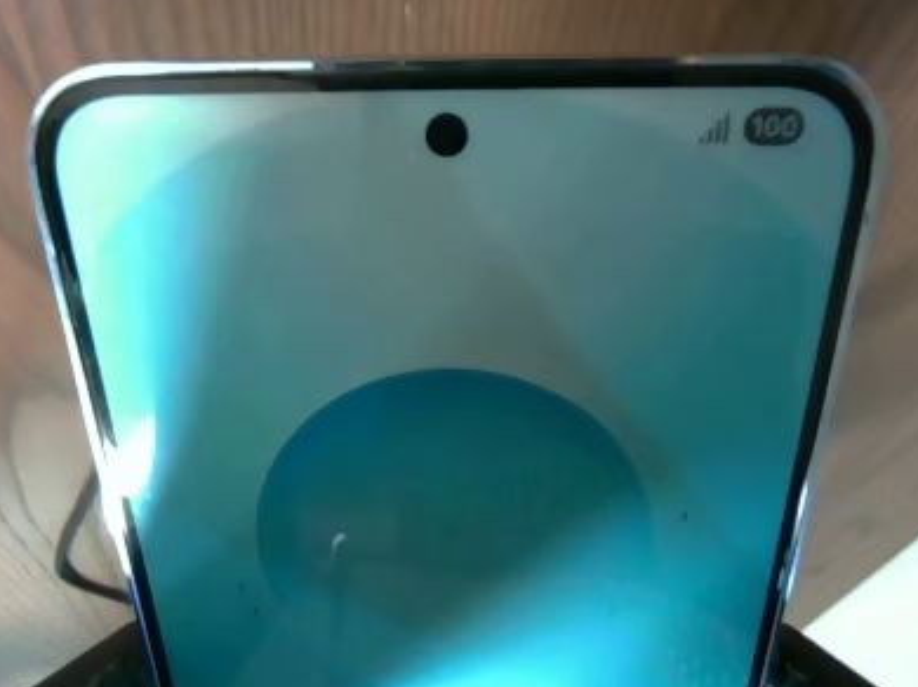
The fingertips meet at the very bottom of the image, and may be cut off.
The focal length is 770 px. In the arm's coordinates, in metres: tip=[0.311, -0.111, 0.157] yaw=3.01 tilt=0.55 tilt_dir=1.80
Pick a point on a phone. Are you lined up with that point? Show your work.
Phone: pixel (455, 283)
Where the gripper would land: (440, 671)
Error right in the image ≈ 0.006 m
Error up in the image ≈ 0.045 m
Image right, in the arm's axes = (cos(yaw), sin(yaw)) = (cos(3.01), sin(3.01)) = (-0.991, 0.131)
Image up, in the arm's axes = (-sin(yaw), cos(yaw)) = (-0.131, -0.991)
Move = error right × image right + error up × image up = 0.006 × (-0.991, 0.131) + 0.045 × (-0.131, -0.991) = (-0.012, -0.044) m
New position = tip + move = (0.311, -0.111) + (-0.012, -0.044) = (0.299, -0.155) m
Length of the move = √((-0.012)² + (-0.044)²) = 0.046 m
Lined up (within 0.02 m)? 0.046 ≥ 0.02, so no
